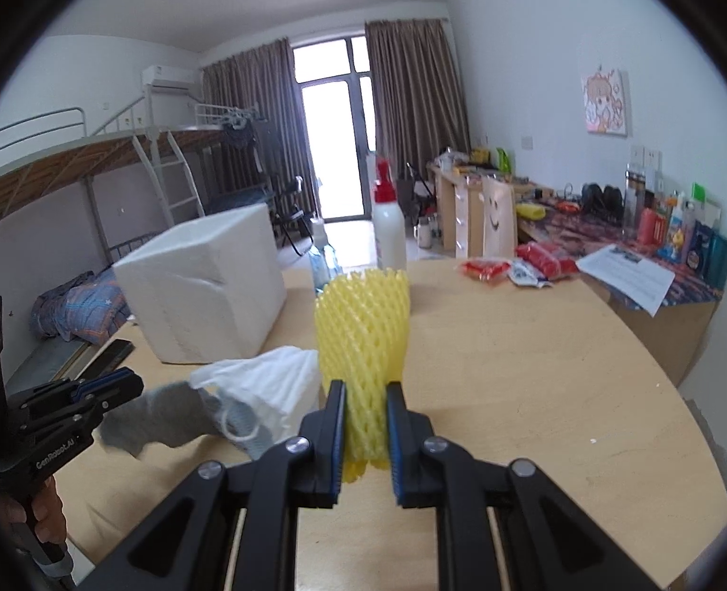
More than 2700mm between the camera and point (343, 224)? True or false?
true
More than 400mm between the camera and point (482, 424)? True or false?
false
More than 1900mm between the camera and point (174, 110)? True or false?
true
More than 620mm between the camera and point (560, 121)? True or false?
true
More than 300mm between the camera and point (189, 230)? True or false?
true
More than 5000mm between the camera and point (257, 80)? True or false?
false
what depth is point (381, 225) at
Tell me briefly.
The camera is 335mm from point (381, 225).
Point (257, 80) to point (381, 225), how far? Tell me briefly.
The distance is about 3888mm.
